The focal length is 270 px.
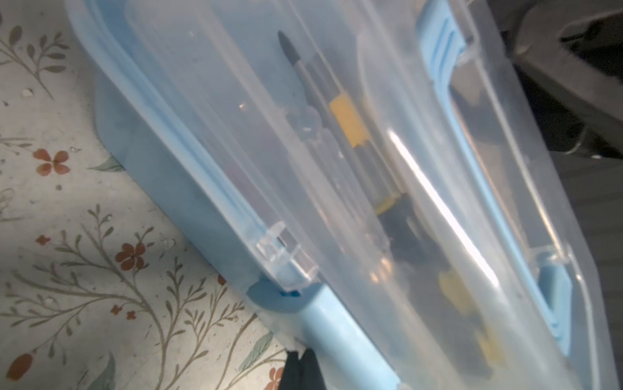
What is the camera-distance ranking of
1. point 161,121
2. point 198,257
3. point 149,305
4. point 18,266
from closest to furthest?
point 161,121 → point 18,266 → point 149,305 → point 198,257

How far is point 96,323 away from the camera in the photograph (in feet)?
0.358

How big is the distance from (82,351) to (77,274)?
0.030 meters

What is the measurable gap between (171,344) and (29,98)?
121 millimetres

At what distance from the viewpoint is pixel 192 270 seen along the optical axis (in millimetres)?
140

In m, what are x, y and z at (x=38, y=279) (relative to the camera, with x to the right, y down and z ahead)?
(-0.110, 0.032, 0.101)

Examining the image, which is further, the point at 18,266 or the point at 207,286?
the point at 207,286

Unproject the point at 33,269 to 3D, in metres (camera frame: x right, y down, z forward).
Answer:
(-0.111, 0.028, 0.101)

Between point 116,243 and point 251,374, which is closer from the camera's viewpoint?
point 116,243

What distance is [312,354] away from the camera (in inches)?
3.35

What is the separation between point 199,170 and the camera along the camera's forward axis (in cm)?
7.1

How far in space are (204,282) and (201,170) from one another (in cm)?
9.1

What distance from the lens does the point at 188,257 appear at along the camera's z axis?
140mm

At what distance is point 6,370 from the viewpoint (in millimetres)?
90

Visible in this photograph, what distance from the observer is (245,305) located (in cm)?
15.3

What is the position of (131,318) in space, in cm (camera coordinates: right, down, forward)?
(-8.3, 5.3, 11.7)

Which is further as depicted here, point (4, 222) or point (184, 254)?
point (184, 254)

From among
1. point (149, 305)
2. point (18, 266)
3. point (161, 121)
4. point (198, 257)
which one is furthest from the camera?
point (198, 257)

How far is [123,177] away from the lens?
130 millimetres

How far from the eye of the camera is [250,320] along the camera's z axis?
153mm

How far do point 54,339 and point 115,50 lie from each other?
0.107 metres
